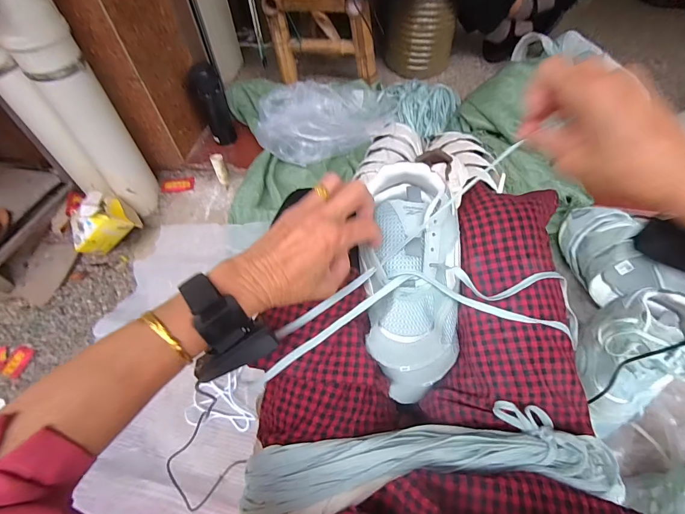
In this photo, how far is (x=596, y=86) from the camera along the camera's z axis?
24.4 cm

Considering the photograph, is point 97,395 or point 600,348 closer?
point 97,395

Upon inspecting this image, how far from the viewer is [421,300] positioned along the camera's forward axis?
368 millimetres

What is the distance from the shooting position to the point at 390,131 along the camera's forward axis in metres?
0.839

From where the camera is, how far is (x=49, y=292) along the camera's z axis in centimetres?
91.9

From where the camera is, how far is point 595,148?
24.8 cm

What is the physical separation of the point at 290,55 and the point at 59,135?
2.116 feet

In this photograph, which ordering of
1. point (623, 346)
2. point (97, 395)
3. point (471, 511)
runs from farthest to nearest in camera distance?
1. point (623, 346)
2. point (471, 511)
3. point (97, 395)

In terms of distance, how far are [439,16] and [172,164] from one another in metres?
0.883

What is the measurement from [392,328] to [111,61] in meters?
0.851

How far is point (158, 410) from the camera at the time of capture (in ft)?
2.396

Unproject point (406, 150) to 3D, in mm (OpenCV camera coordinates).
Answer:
(147, -244, 813)

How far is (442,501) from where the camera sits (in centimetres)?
27.1

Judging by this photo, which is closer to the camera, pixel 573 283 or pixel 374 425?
pixel 374 425

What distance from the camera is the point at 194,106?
99.0 cm

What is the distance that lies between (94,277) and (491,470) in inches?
39.39

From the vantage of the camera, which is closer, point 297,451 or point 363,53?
point 297,451

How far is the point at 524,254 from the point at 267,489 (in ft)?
1.131

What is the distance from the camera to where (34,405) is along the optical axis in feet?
0.709

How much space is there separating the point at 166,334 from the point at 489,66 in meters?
1.359

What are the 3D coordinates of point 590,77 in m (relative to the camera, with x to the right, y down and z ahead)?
(0.173, -0.125, 0.247)

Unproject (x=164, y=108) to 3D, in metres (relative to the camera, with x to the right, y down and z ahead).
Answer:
(-0.449, -0.374, 0.890)

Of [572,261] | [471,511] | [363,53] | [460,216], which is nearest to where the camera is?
[471,511]
